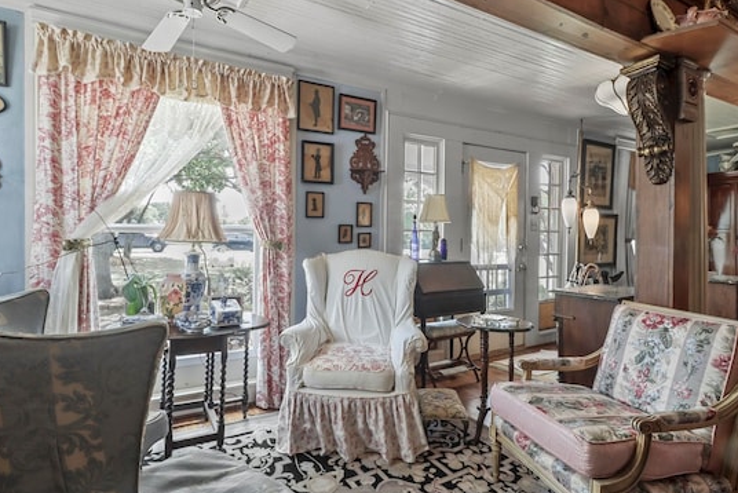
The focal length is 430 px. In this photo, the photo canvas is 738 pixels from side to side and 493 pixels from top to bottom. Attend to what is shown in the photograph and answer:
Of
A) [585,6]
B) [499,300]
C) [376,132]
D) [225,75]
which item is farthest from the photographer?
[499,300]

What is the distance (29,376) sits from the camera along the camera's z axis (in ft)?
2.58

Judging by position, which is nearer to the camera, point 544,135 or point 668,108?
point 668,108

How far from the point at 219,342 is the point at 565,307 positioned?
2.30 metres

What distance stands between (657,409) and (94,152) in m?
3.31

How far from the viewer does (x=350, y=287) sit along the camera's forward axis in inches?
120

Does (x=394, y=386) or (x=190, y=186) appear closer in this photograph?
(x=394, y=386)

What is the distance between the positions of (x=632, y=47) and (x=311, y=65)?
7.11 feet

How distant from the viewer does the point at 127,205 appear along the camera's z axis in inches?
110

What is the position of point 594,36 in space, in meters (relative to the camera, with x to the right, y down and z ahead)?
(1.06, -0.99, 2.04)

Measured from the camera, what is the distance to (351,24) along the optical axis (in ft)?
9.05

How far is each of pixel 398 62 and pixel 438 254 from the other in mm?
1643

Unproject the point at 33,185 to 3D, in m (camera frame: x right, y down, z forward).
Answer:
(-1.97, -0.36, 2.53)

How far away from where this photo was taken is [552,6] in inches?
70.6

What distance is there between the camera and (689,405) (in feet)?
5.92

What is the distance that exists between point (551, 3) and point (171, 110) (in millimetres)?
2427

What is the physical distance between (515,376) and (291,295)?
205 centimetres

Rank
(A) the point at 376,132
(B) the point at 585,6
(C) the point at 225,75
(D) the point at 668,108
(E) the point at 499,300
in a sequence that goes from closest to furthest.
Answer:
1. (B) the point at 585,6
2. (D) the point at 668,108
3. (C) the point at 225,75
4. (A) the point at 376,132
5. (E) the point at 499,300

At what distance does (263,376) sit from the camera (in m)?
3.22

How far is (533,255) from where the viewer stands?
193 inches

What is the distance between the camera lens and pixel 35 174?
2522 millimetres

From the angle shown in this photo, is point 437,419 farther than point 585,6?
Yes

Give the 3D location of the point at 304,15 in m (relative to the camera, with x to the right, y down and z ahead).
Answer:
(-0.39, -1.41, 2.65)
